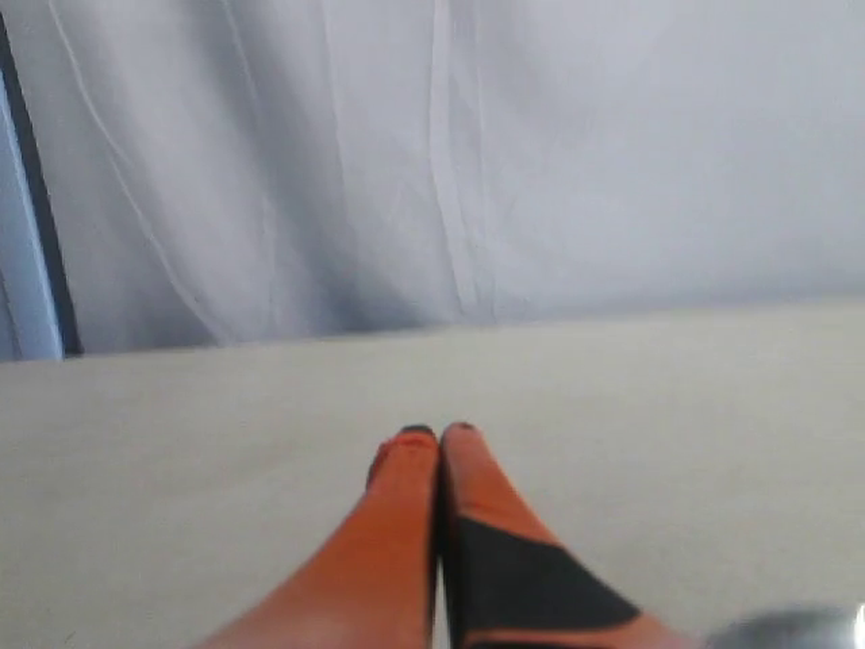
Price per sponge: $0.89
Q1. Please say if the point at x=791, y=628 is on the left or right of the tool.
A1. Right

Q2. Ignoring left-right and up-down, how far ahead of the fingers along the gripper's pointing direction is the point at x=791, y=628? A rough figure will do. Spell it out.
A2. Seventeen centimetres

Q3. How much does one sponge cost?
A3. $0.89

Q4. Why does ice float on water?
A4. Ice floats because it is less dense than liquid water.

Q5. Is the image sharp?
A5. No, it's rather blurry.

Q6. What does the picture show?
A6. Orange and black gripper fingers reach over a plain beige surface, with a pale grey creased cloth hanging behind and a blurry, shiny silvery object at the bottom right edge.

